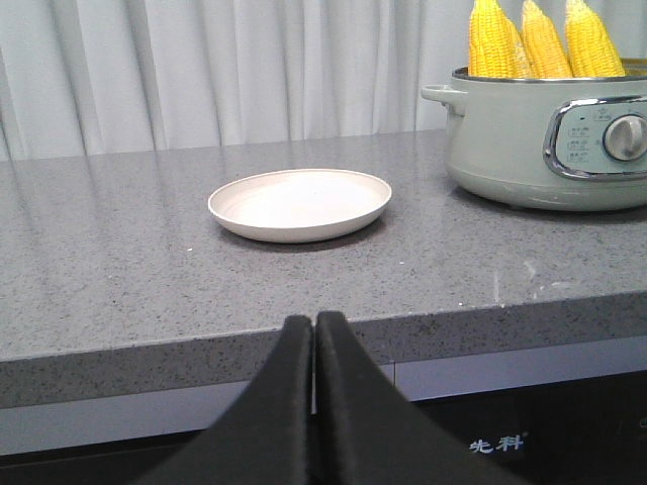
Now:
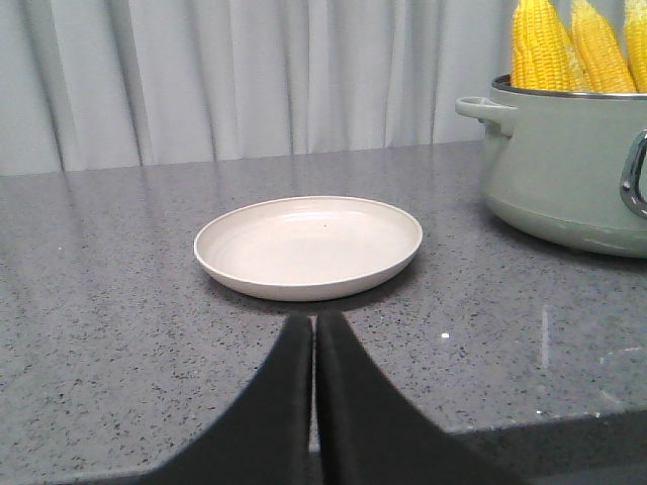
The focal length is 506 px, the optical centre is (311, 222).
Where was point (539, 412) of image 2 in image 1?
[460, 304]
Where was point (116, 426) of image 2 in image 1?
[158, 317]
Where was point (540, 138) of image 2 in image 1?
[484, 116]
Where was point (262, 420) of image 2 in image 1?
on the gripper
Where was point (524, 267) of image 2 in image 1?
[472, 219]
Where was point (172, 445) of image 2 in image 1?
[199, 325]
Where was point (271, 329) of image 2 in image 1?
[269, 261]
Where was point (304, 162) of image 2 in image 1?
[300, 146]
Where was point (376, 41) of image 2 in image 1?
[364, 40]
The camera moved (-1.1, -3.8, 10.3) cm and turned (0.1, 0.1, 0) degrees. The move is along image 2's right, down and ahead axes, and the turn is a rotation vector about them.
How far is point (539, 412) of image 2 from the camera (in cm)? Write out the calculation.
Match in image 1: (460, 304)
Lens distortion: small
Without the rotation = (460, 304) rotated by (-0.1, -0.1, 0) degrees = (459, 305)
Disparity in y = 305 - 412 = -107 px
Pixels from centre = 305 - 222 = 83 px
Depth = (focal length × move down - pixels from centre × move ahead) / disparity = (506 × (-3.8) - 83 × 10.3) / (-107) = (-1922.8 - 854.9) / (-107) = -2777.7 / (-107) = 26.0 cm
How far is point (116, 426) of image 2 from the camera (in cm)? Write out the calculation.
Match in image 1: (158, 317)
Lens distortion: small
Without the rotation = (158, 317) rotated by (-0.1, -0.1, 0) degrees = (157, 318)
Disparity in y = 318 - 426 = -108 px
Pixels from centre = 318 - 222 = 96 px
Depth = (focal length × move down - pixels from centre × move ahead) / disparity = (506 × (-3.8) - 96 × 10.3) / (-108) = (-1922.8 - 988.8) / (-108) = -2911.6 / (-108) = 27.0 cm
